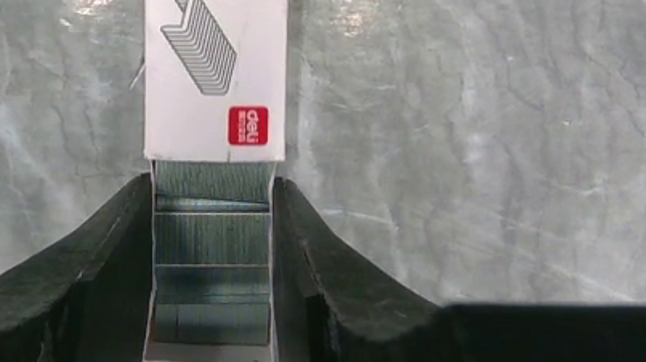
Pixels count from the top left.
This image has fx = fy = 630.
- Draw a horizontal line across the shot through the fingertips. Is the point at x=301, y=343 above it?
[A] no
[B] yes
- A
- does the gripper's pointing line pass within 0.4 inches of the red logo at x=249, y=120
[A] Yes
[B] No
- B
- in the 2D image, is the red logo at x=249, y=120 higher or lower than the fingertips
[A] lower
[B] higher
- B
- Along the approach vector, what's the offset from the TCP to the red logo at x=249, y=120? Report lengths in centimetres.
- 0.7 centimetres
